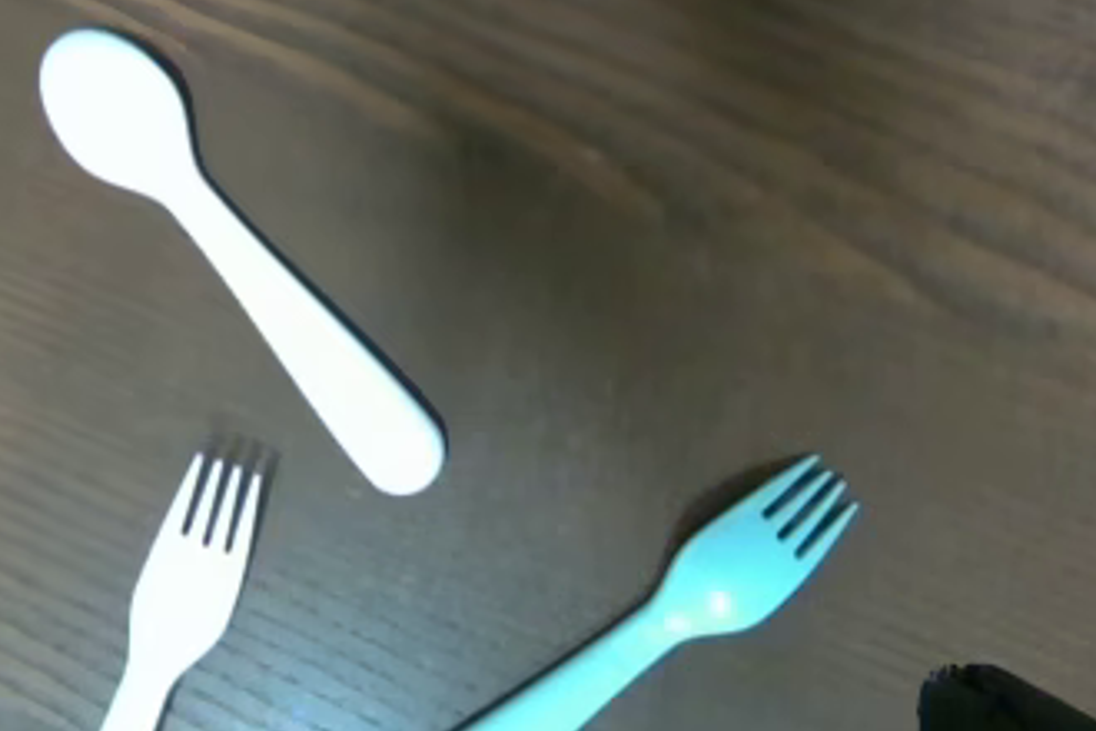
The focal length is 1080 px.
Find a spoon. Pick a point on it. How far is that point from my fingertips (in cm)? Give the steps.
Where the fingertips would meet: pixel (395, 724), depth ≈ 9.5 cm
Spoon: pixel (114, 104), depth ≈ 29.6 cm
Forward = object depth − fingertip depth = 29.6 − 9.5 = 20.1 cm
Right of the fingertips ≈ -7.9 cm
Down from the fingertips ≈ -9.9 cm
Total distance = √(forward² + right² + down²) = √(20.1² + (-7.9)² + (-9.9)²) = 23.8 cm
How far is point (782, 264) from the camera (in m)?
0.284
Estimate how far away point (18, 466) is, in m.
0.290
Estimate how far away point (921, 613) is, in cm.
27.1
